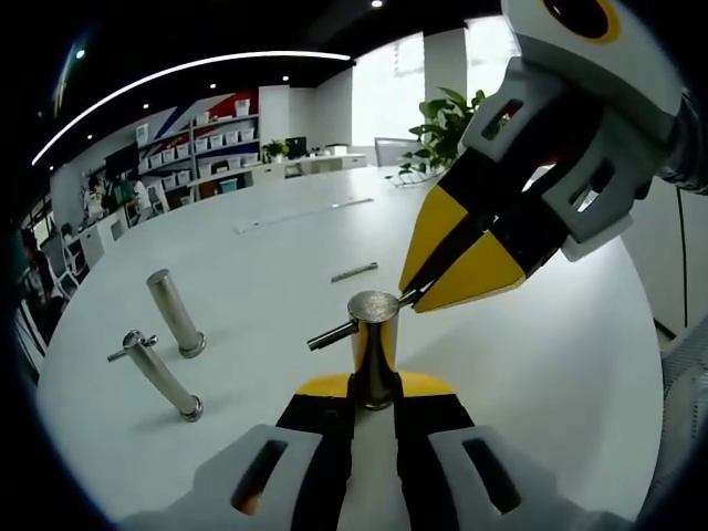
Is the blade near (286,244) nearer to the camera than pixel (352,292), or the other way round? No blade in this image.
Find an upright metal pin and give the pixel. (375,333)
